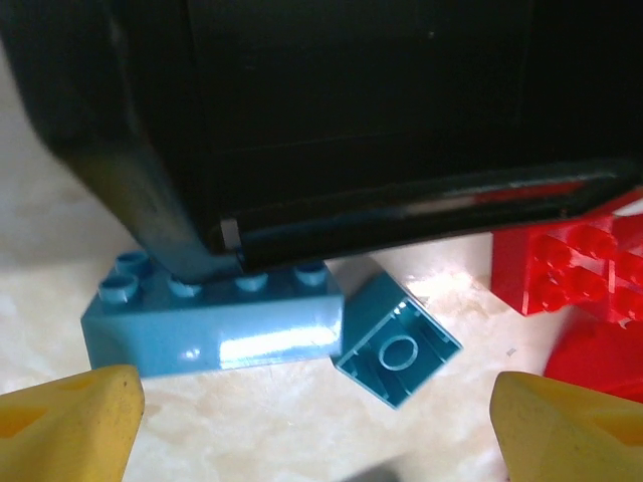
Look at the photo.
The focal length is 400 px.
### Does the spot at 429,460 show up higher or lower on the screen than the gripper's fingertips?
Lower.

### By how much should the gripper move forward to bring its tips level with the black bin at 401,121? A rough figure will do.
54 millimetres.

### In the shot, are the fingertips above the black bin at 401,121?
No.

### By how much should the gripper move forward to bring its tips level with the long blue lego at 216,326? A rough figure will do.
9 millimetres.

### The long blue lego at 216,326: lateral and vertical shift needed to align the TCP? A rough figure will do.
Left 25 millimetres, up 11 millimetres.

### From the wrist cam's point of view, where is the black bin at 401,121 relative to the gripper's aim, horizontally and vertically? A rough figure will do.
Right 25 millimetres, up 53 millimetres.

